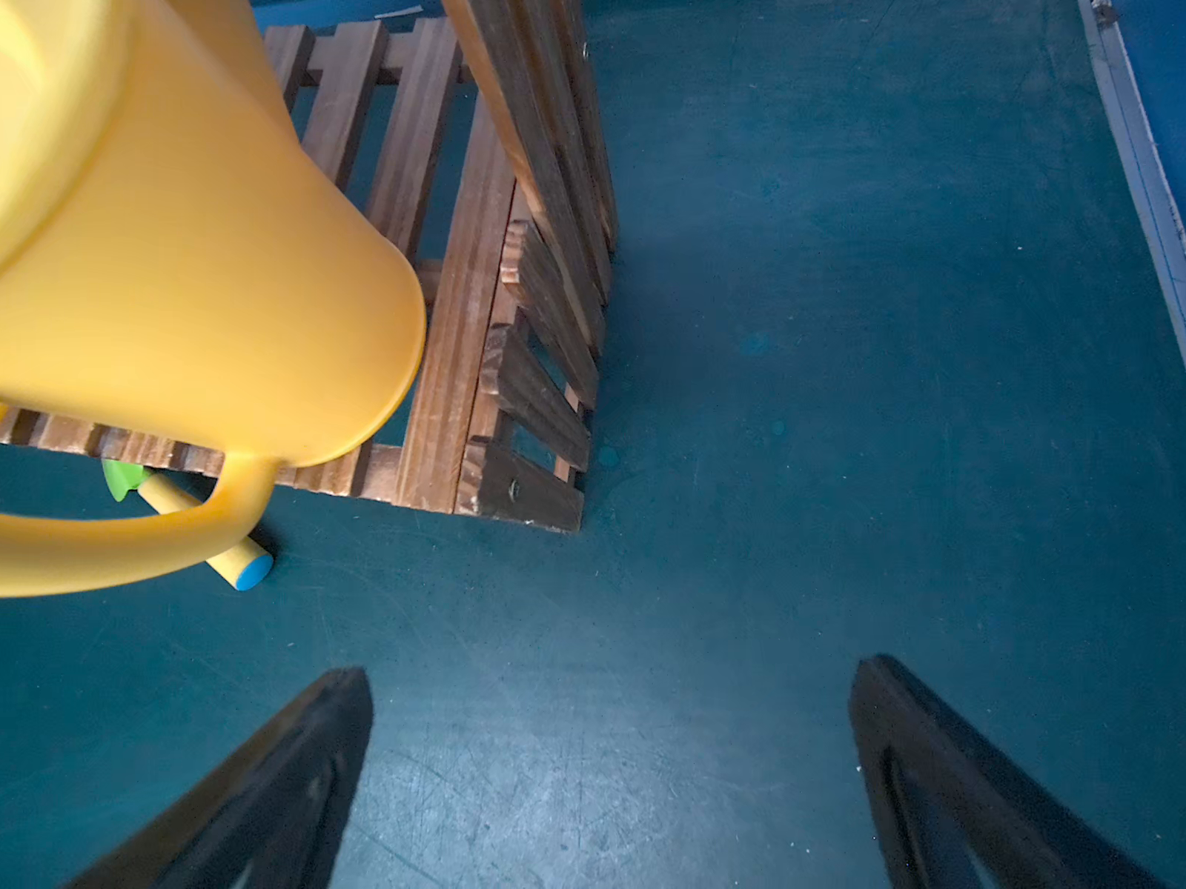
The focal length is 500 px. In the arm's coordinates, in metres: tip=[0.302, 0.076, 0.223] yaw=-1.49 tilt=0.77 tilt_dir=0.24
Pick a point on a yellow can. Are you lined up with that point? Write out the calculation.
Yellow can: pixel (128, 267)
Where the gripper would land if it went straight down: (647, 633)
Gap right in the picture ≈ -0.090 m
Gap up in the picture ≈ 0.077 m
Picture right, in the arm's axes = (cos(yaw), sin(yaw)) = (cos(-1.49), sin(-1.49)) = (0.081, -0.997)
Picture up, in the arm's axes = (-sin(yaw), cos(yaw)) = (0.997, 0.081)
Move = gap right × picture right + gap up × picture up = -0.090 × (0.081, -0.997) + 0.077 × (0.997, 0.081) = (0.069, 0.096) m
Target = tip + move = (0.302, 0.076) + (0.069, 0.096) = (0.371, 0.172) m
Distance to move = √(0.069² + 0.096²) = 0.118 m
Lined up (within 0.02 m)? 0.118 ≥ 0.02, so no
